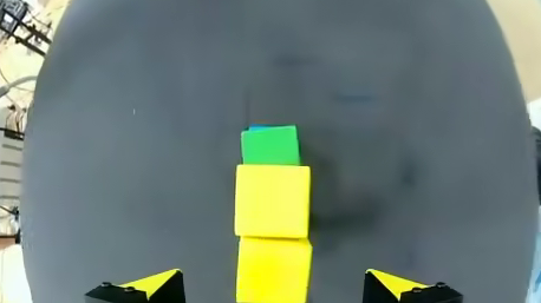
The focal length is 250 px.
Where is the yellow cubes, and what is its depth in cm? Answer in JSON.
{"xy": [272, 235], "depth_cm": 10.3}
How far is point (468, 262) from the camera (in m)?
0.184
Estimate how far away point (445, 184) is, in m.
0.188
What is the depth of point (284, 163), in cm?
13.4
